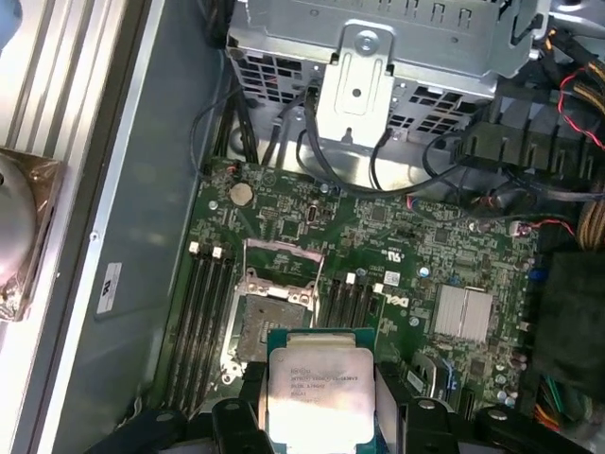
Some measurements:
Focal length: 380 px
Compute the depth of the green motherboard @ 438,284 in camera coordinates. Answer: Around 32.7 cm.
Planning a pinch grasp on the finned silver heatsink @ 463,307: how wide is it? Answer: I'd say 4.5 cm.
